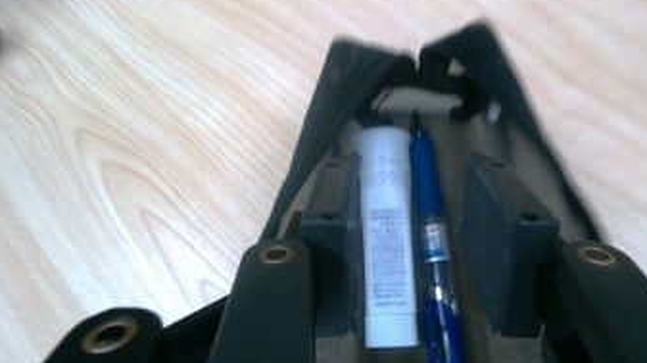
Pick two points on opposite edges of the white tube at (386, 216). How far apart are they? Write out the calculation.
Physical span ~ 9.2 cm
Opposite edges: (384, 123), (391, 346)
Apparent span = sqrt((391 - 384)**2 + (346 - 123)**2) = 223 px
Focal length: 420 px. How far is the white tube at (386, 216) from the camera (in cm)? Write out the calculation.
Distance from the camera = focal length * physical span / apparent span = 420 * 9.2 / 223 = 17.3 cm
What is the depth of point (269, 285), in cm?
6.3
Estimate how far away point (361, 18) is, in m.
0.239
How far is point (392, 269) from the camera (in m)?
0.165
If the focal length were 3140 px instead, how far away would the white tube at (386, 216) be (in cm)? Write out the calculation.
Distance from the camera = focal length * physical span / apparent span = 3140 * 9.2 / 223 = 129.5 cm
